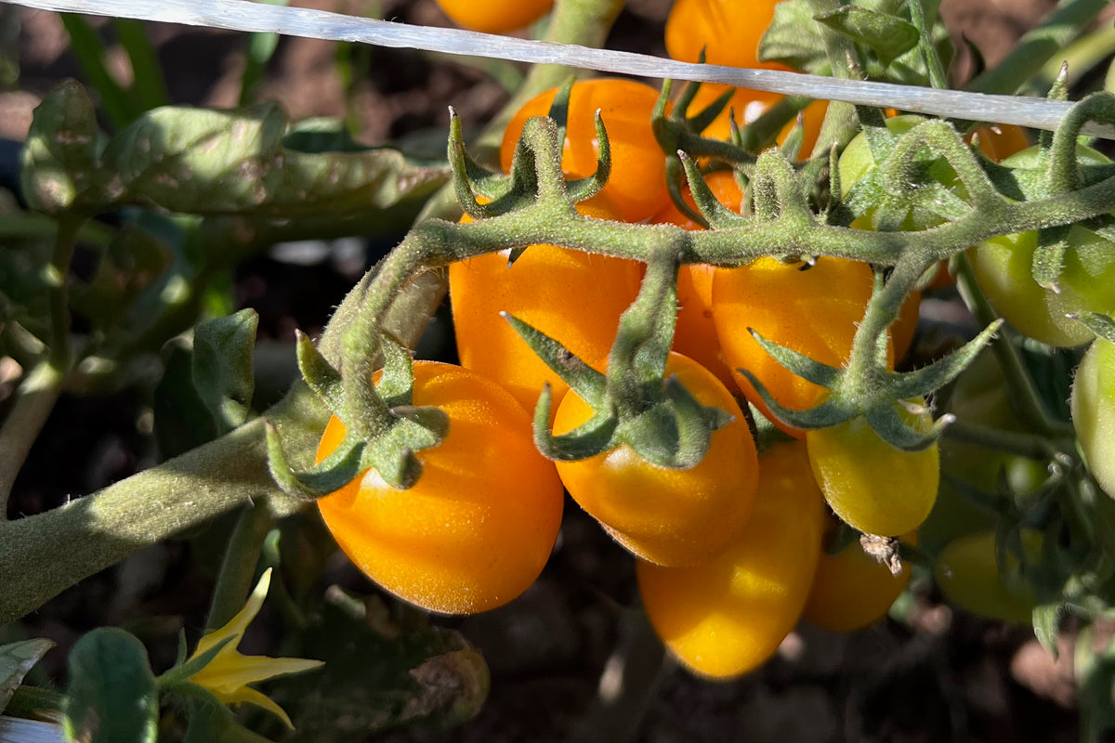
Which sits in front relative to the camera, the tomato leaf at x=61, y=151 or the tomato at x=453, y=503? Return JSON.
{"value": "tomato"}
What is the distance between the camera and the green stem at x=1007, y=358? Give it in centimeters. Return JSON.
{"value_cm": 22}
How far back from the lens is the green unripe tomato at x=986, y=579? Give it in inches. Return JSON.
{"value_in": 10}
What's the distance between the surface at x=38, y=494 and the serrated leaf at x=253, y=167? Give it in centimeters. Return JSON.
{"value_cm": 10}
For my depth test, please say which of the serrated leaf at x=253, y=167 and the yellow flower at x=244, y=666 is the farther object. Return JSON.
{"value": "serrated leaf"}
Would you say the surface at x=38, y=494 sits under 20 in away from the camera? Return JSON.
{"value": true}
